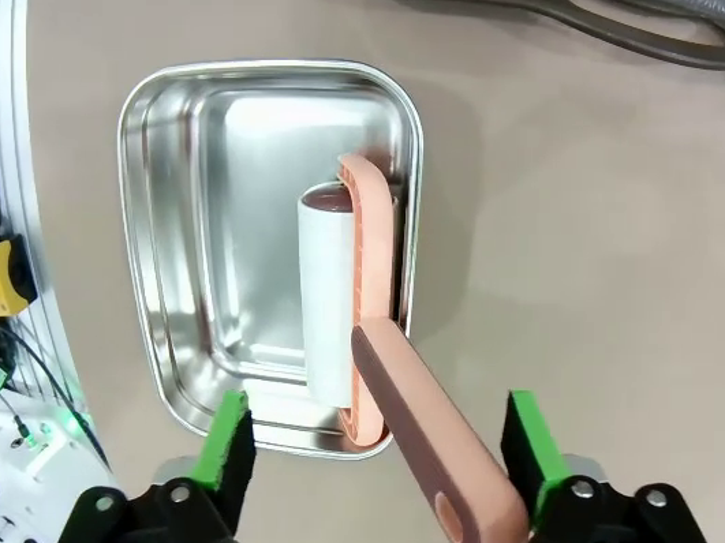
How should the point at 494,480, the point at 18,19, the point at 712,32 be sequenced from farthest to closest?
the point at 18,19 > the point at 712,32 > the point at 494,480

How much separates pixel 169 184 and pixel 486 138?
155 mm

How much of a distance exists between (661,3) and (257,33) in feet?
0.633

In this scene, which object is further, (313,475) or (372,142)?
(313,475)

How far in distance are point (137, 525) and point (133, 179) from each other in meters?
0.153

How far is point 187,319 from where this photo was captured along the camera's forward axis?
25.9cm

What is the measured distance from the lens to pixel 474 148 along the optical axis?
0.737 feet

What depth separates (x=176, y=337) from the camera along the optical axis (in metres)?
0.249

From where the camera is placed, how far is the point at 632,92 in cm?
20.1

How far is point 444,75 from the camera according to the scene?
21.4cm

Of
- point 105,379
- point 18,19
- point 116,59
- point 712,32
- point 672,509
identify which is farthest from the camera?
point 18,19

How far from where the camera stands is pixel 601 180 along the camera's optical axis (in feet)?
0.722

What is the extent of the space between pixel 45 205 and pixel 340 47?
0.210 meters

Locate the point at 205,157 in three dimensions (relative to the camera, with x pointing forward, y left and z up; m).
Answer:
(0.243, 0.081, 0.059)

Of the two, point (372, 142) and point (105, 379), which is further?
point (105, 379)

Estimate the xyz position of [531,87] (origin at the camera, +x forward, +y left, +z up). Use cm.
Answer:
(20.9, -7.7, 8.5)

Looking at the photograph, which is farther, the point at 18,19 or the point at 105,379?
the point at 18,19

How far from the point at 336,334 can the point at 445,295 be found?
0.222 ft

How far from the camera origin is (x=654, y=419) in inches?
10.50

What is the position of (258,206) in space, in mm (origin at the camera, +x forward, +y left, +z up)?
(252, 54, 34)

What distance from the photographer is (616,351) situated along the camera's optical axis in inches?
9.95

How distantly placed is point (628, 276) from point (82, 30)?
0.330 metres

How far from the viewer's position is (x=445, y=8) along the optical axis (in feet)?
0.661
